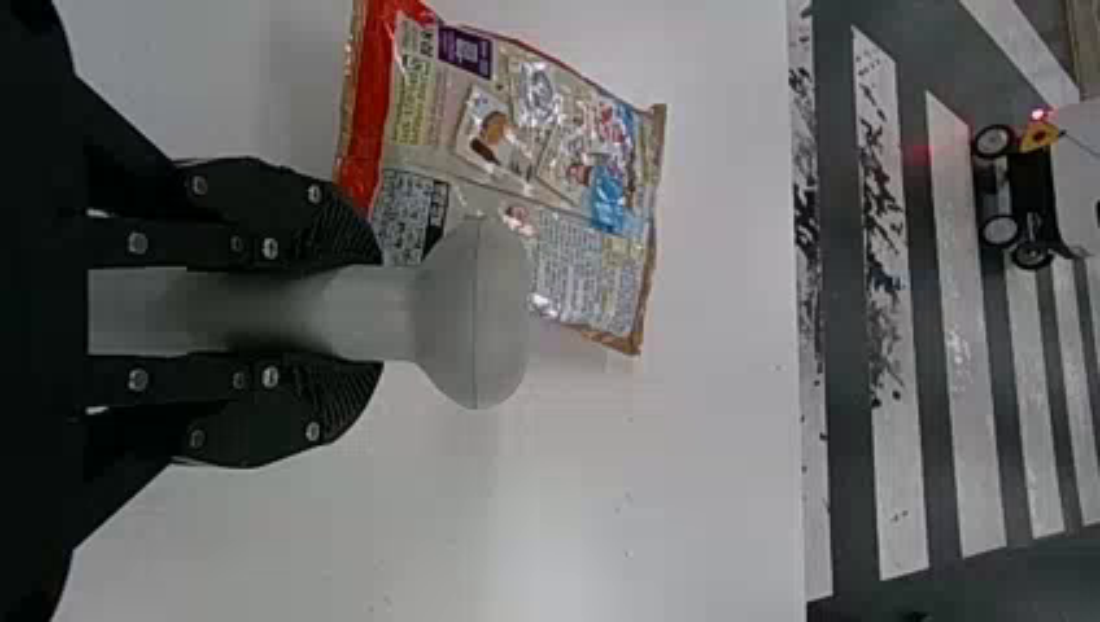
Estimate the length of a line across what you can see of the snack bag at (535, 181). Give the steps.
Real size ≈ 19.8 cm
Opposite edges: (343, 108), (656, 228)
Size in pixels = √((656 - 343)² + (228 - 108)²) = 335 px
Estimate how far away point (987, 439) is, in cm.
275.8
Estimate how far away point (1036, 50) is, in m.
4.30
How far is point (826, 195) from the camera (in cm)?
211.7
